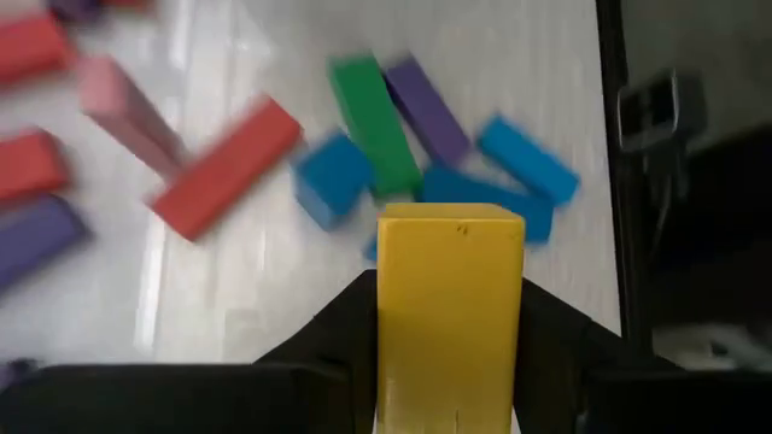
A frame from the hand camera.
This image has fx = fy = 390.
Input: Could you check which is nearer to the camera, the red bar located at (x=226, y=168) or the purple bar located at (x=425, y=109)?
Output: The red bar
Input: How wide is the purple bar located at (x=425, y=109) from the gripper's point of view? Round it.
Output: 3 centimeters
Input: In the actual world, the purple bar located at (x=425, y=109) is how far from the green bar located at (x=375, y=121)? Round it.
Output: 3 centimeters
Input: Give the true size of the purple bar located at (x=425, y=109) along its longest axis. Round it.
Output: 8 centimeters
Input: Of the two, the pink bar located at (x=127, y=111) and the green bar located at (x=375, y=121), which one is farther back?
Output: The green bar
